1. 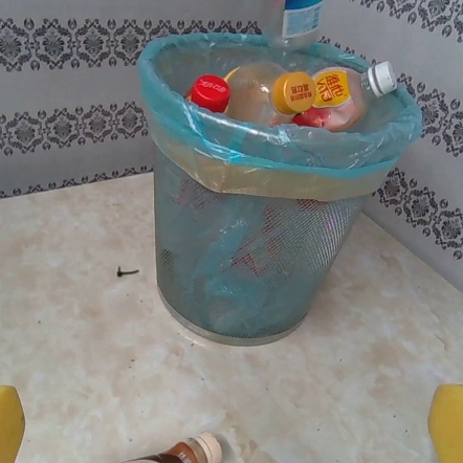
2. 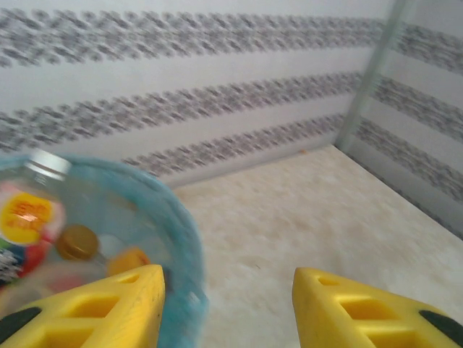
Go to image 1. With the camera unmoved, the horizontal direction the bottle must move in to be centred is left.
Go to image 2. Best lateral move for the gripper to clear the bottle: right.
